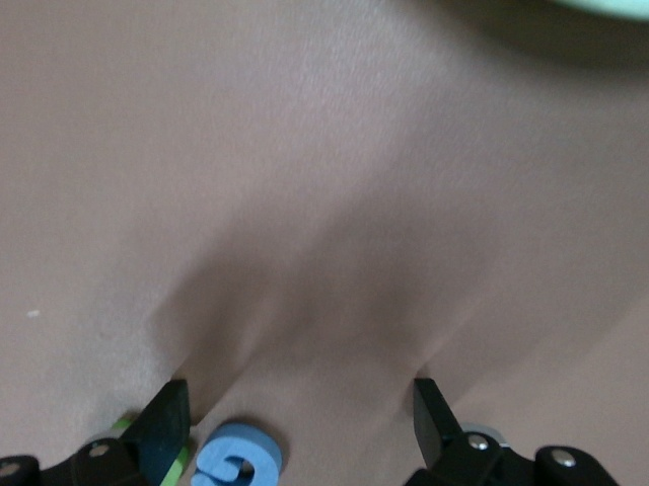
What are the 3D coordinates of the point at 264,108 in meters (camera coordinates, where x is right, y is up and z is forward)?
(-0.021, 0.045, 0.129)

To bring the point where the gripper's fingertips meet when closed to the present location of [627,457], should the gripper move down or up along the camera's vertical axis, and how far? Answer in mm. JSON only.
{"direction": "down", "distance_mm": 21}

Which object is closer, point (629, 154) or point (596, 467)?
point (596, 467)

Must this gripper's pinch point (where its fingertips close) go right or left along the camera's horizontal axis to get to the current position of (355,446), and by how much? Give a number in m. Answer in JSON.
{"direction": "right", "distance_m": 0.022}

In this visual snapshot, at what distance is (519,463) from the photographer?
0.336 ft

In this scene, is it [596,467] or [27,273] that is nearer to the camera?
[596,467]

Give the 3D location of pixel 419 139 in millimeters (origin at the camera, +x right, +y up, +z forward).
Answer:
(31, 35, 130)

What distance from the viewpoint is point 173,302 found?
139mm

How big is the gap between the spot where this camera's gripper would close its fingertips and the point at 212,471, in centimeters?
4.4

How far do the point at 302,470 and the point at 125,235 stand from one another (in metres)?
0.110

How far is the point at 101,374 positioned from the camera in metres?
0.144

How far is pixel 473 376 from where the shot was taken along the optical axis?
5.65 inches

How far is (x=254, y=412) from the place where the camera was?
147 mm

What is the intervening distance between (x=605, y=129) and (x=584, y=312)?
2.50 inches

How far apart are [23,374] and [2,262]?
0.139ft

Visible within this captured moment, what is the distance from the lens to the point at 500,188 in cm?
13.2

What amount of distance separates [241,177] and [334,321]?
0.195 feet

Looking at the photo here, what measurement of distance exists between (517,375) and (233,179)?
0.407 feet

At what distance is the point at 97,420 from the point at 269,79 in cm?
14.0

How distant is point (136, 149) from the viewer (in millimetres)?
131

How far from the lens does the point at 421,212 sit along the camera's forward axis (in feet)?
0.439

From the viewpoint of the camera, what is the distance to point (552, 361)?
0.142 metres

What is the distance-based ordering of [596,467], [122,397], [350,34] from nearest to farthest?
[596,467] < [350,34] < [122,397]

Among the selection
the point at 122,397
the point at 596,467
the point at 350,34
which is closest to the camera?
the point at 596,467

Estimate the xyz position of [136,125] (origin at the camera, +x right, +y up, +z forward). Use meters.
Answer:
(-0.063, 0.040, 0.130)

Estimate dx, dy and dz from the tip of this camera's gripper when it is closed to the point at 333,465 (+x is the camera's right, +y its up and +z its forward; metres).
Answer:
(0.013, -0.025, -0.014)
